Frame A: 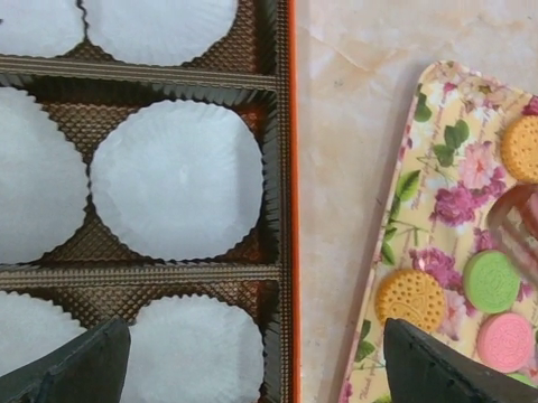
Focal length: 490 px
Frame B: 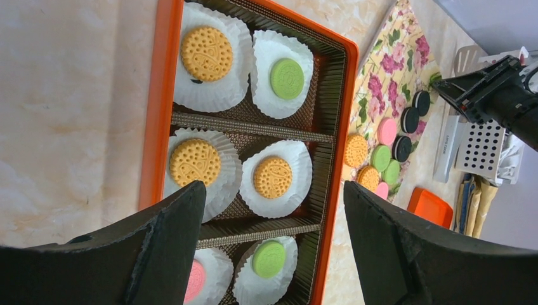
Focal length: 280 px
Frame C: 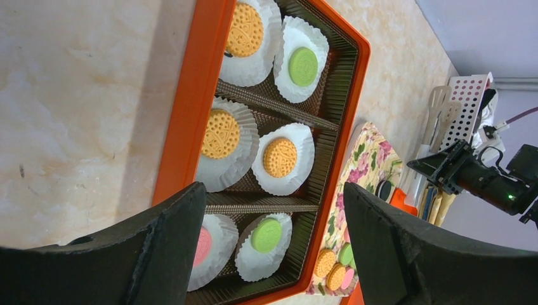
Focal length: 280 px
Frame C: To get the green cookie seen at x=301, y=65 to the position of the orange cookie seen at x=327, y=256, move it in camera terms 5.7cm to the right, 27.6cm down and 13.0cm forward.
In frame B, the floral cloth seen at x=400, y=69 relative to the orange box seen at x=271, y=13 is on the right.
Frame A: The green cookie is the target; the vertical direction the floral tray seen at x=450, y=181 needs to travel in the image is down.
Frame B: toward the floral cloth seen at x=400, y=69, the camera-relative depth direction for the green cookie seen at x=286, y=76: farther
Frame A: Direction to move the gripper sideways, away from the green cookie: left.
